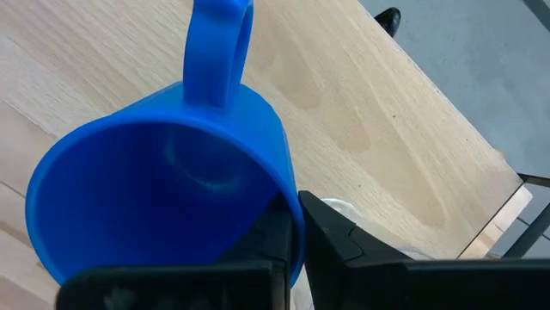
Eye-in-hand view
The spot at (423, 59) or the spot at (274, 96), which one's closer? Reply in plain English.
The spot at (274, 96) is in front.
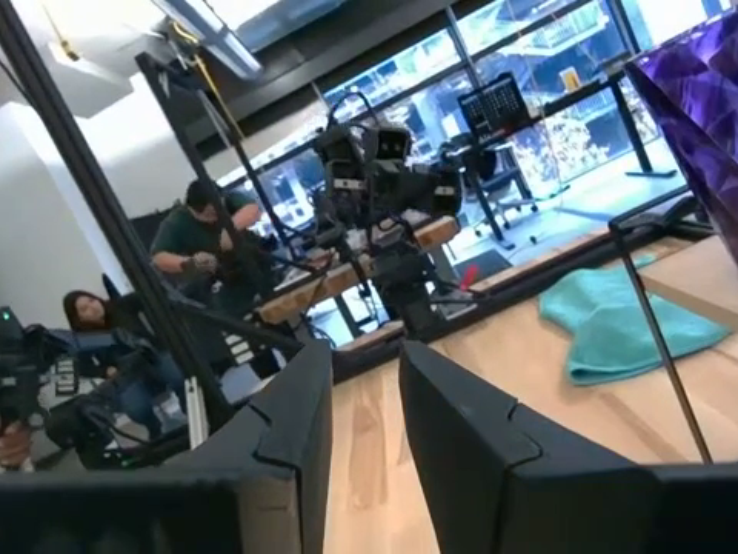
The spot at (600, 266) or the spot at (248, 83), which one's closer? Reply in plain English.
The spot at (600, 266) is in front.
